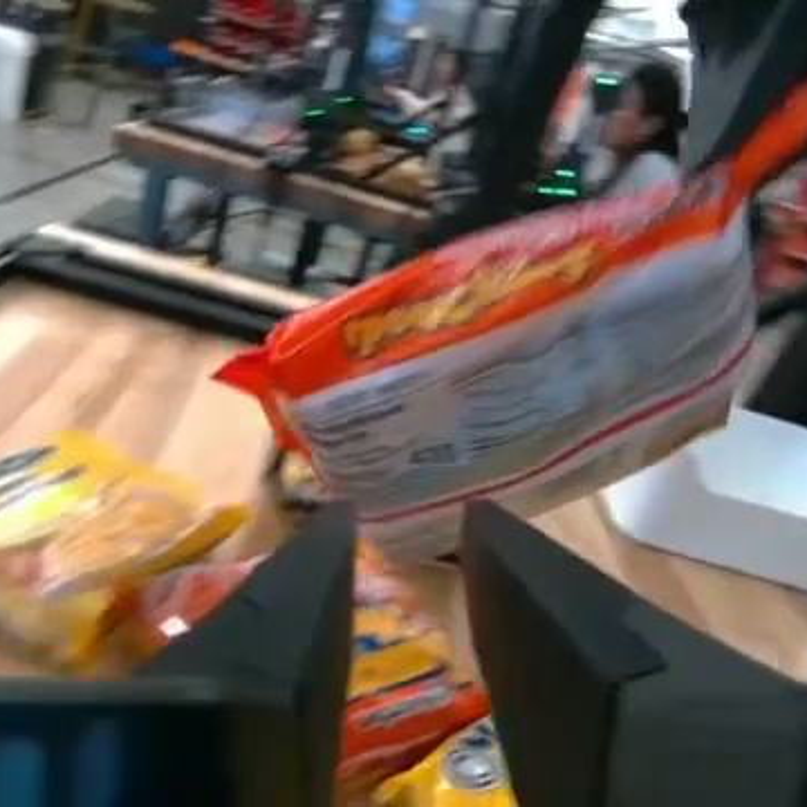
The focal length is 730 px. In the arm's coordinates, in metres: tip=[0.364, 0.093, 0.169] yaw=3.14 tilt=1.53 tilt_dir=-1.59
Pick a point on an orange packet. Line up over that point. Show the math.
Orange packet: at (530, 357)
Spot straight below the gripper: below the picture
Offset right in the picture ≈ 0.025 m
Offset up in the picture ≈ 0.058 m
Picture right, in the arm's axes = (cos(yaw), sin(yaw)) = (cos(3.14), sin(3.14)) = (-1.000, 0.002)
Picture up, in the arm's axes = (-sin(yaw), cos(yaw)) = (-0.002, -1.000)
Move = offset right * picture right + offset up * picture up = 0.025 * (-1.000, 0.002) + 0.058 * (-0.002, -1.000) = (-0.025, -0.058) m
Target = tip + move = (0.364, 0.093) + (-0.025, -0.058) = (0.339, 0.035) m
Distance to move = sqrt((-0.025)^2 + (-0.058)^2) = 0.063 m
Already lined up (within 0.02 m)? 0.063 >= 0.02, so no
